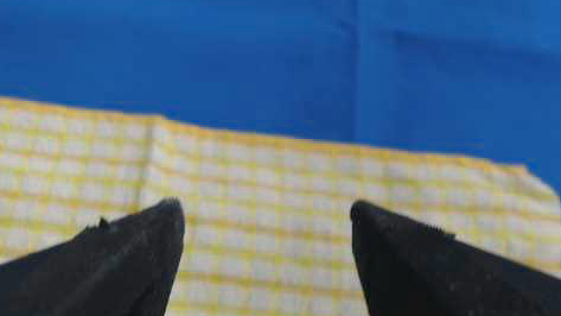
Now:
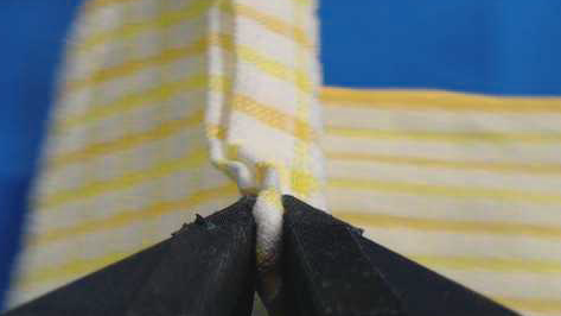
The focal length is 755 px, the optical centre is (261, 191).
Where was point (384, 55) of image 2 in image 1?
[266, 120]
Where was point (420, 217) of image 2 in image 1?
[282, 241]
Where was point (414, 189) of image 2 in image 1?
[279, 220]
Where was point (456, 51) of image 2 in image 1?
[320, 122]
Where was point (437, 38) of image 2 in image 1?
[307, 111]
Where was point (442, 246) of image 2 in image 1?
[296, 262]
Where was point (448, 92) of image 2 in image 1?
[312, 151]
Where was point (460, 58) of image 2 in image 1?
[323, 127]
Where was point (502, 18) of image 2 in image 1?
[357, 100]
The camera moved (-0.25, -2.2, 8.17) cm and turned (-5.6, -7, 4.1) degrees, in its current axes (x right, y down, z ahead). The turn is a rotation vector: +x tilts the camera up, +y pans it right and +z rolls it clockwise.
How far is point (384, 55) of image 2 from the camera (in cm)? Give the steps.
Same point in image 1: (266, 120)
Lens distortion: small
Corrected for the turn = (266, 120) rotated by (5.6, 7, -4.1) degrees = (352, 40)
Shift in x = 352 - 384 = -32 px
Pixels from centre = 352 - 261 = 91 px
Depth = (focal length * move right - pixels from centre * move ahead) / shift = (755 * (-0.25) - 91 * 8.17) / (-32) = (-188.75 - 743.47) / (-32) = -932.22 / (-32) = 29.1 cm
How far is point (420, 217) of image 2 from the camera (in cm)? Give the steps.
Same point in image 1: (282, 241)
Lens distortion: small
Corrected for the turn = (282, 241) rotated by (5.6, 7, -4.1) degrees = (376, 162)
Shift in y = 162 - 217 = -55 px
Pixels from centre = 162 - 191 = -29 px
Depth = (focal length * move down - pixels from centre * move ahead) / shift = (755 * (-2.2) - (-29) * 8.17) / (-55) = (-1661 - (-236.93)) / (-55) = -1424.07 / (-55) = 25.9 cm
